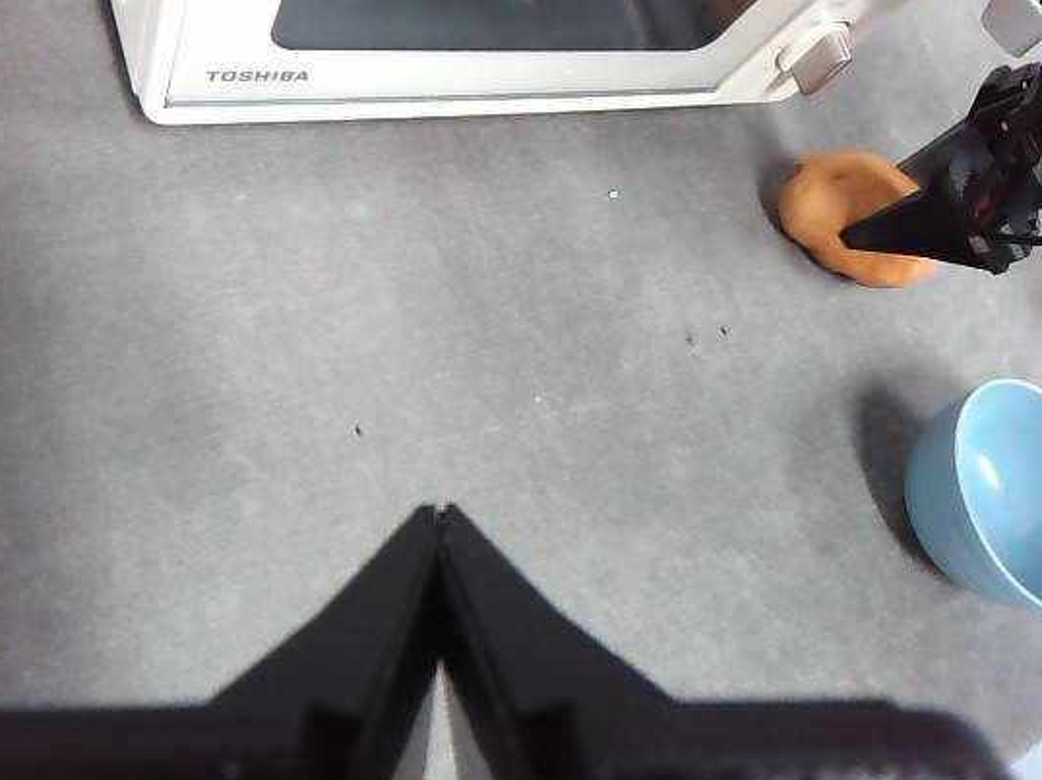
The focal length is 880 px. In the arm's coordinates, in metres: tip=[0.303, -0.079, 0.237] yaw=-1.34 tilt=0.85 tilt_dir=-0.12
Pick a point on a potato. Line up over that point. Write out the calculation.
Potato: pixel (839, 200)
Where the gripper would land: (215, 686)
Gap right in the picture ≈ 0.310 m
Gap up in the picture ≈ 0.255 m
Picture right, in the arm's axes = (cos(yaw), sin(yaw)) = (cos(-1.34), sin(-1.34)) = (0.229, -0.973)
Picture up, in the arm's axes = (-sin(yaw), cos(yaw)) = (0.973, 0.229)
Move = gap right * picture right + gap up * picture up = 0.310 * (0.229, -0.973) + 0.255 * (0.973, 0.229) = (0.319, -0.243) m
New position = tip + move = (0.303, -0.079) + (0.319, -0.243) = (0.622, -0.322) m
Distance to move = sqrt(0.319^2 + (-0.243)^2) = 0.401 m
Already lined up (within 0.02 m)? 0.401 >= 0.02, so no
